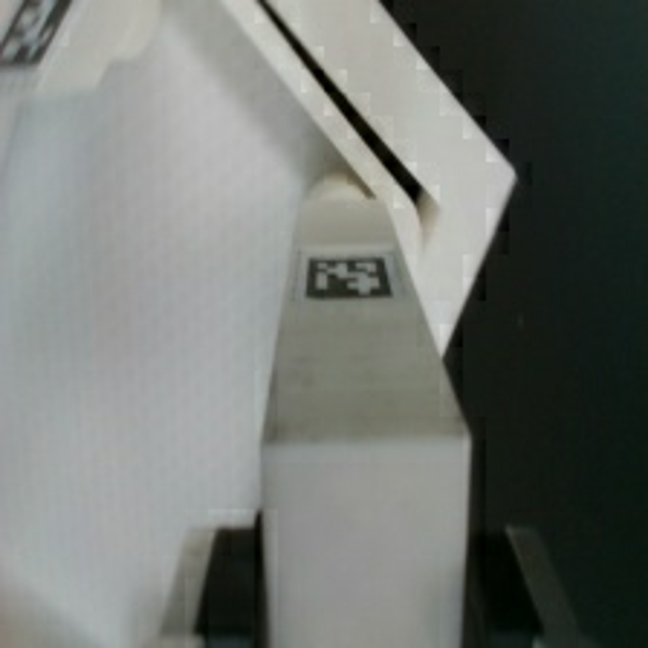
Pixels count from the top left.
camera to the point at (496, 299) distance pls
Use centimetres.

21.0 centimetres

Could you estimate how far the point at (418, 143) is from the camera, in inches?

6.7 inches

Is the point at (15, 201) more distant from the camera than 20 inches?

no

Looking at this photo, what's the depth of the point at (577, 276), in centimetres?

21.1 centimetres

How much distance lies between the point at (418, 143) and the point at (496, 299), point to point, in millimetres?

68 millimetres

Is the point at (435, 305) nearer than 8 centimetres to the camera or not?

no

